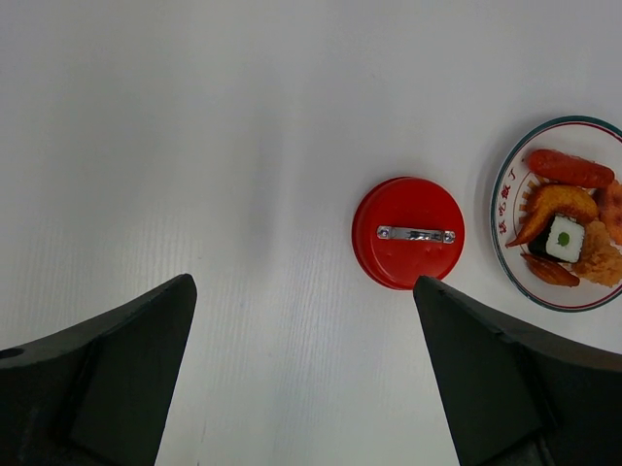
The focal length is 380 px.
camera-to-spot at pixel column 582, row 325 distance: 16 in.
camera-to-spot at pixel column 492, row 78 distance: 15 in.
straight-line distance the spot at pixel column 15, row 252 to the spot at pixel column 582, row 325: 22 in.
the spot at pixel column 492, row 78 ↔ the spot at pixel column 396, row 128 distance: 5 in.
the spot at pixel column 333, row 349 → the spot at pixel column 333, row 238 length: 4 in.
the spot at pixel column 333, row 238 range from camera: 14 in.
